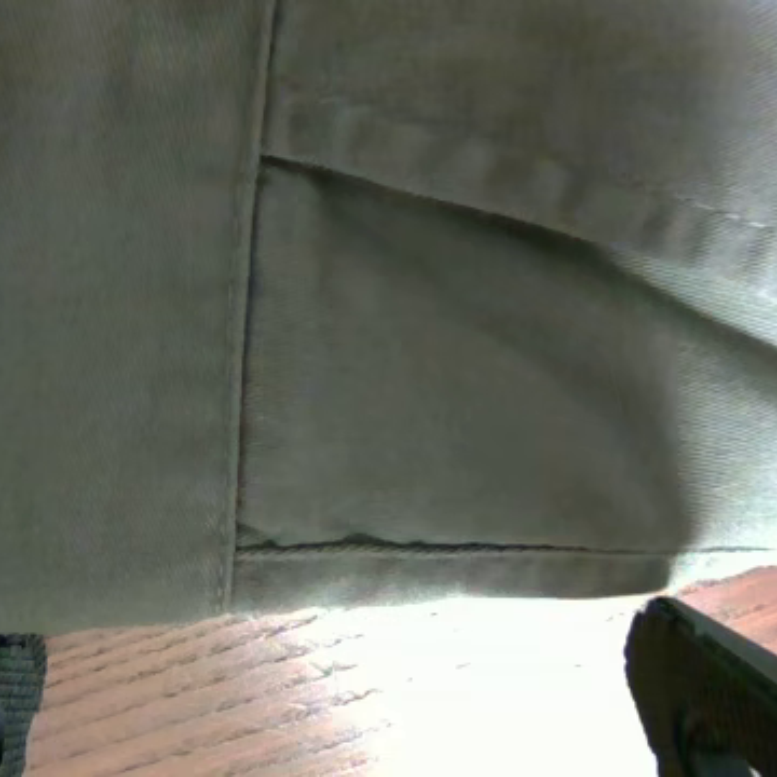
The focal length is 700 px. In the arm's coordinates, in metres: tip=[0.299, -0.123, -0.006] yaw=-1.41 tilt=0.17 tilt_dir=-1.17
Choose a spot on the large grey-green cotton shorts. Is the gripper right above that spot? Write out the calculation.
Large grey-green cotton shorts: at (355, 301)
Going straight down, the gripper lands at: (323, 603)
Error right in the image ≈ 0.003 m
Error up in the image ≈ 0.046 m
Image right, in the arm's axes = (cos(yaw), sin(yaw)) = (cos(-1.41), sin(-1.41)) = (0.160, -0.987)
Image up, in the arm's axes = (-sin(yaw), cos(yaw)) = (0.987, 0.160)
Move = error right * image right + error up * image up = 0.003 * (0.160, -0.987) + 0.046 * (0.987, 0.160) = (0.046, 0.004) m
Target = tip + move = (0.299, -0.123) + (0.046, 0.004) = (0.345, -0.119) m
Length of the move = sqrt(0.046^2 + 0.004^2) = 0.046 m
Lined up (within 0.02 m)? 0.046 >= 0.02, so no
